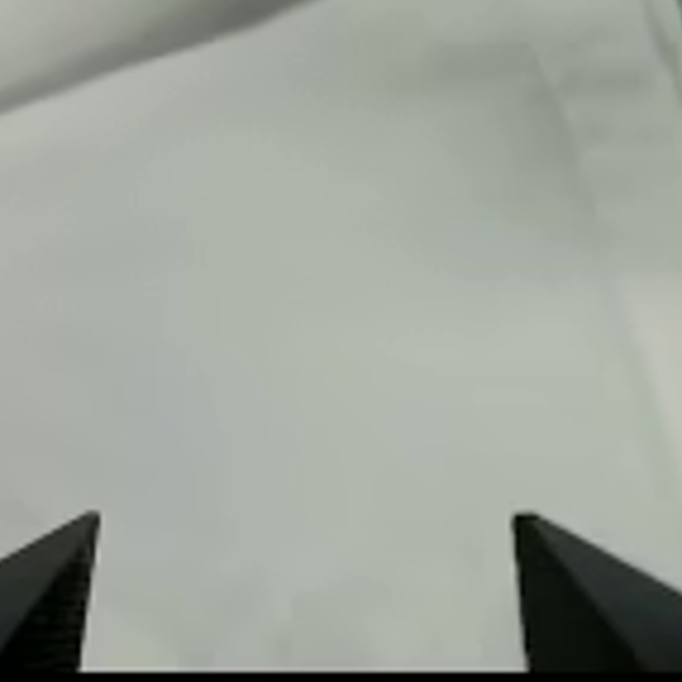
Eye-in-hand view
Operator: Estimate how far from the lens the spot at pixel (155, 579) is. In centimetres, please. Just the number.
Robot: 33.1
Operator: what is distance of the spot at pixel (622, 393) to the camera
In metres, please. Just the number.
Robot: 0.226
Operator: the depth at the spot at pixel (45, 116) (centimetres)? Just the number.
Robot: 28.8
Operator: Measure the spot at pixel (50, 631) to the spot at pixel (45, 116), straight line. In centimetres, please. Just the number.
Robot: 16.4
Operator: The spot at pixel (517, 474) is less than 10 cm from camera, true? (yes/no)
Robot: No.
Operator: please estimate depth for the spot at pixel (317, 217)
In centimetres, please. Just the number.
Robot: 25.2
